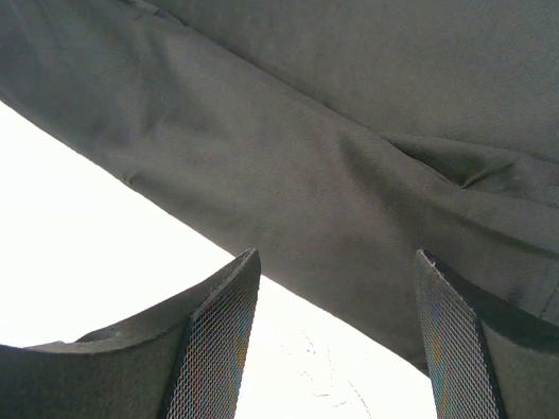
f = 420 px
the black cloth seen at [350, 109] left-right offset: 0.2 in to the right
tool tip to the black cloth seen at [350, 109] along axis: 3.0 in
